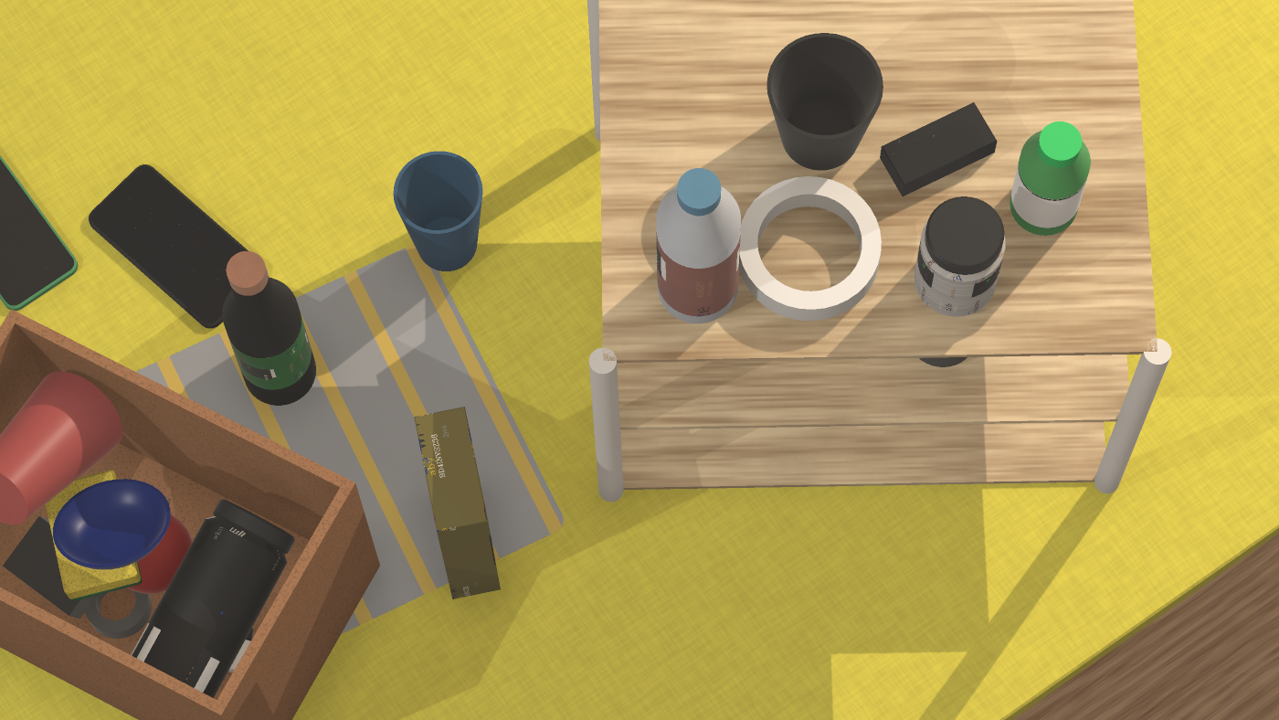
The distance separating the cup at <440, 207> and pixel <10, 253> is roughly 0.36 m.
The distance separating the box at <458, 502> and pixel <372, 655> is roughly 0.22 m.
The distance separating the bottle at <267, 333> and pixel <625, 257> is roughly 0.32 m.
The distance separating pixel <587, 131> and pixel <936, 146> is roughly 0.46 m.
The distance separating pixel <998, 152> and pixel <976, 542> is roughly 0.37 m.
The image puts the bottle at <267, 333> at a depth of 2.63 m.
